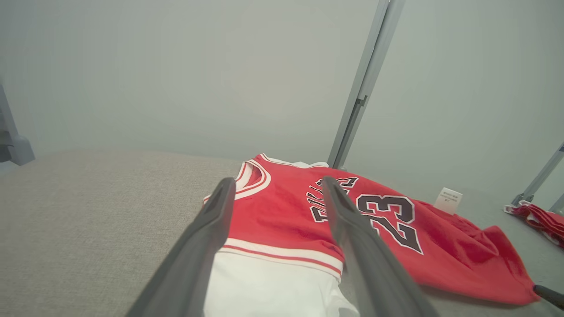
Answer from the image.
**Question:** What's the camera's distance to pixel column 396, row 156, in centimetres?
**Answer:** 80.5

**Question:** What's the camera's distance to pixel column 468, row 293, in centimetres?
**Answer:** 21.9

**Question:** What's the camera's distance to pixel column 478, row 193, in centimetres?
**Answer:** 52.8

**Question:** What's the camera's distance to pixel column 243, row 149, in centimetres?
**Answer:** 70.4

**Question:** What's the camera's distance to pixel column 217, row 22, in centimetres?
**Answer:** 52.6

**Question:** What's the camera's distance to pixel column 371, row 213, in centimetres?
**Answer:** 30.8

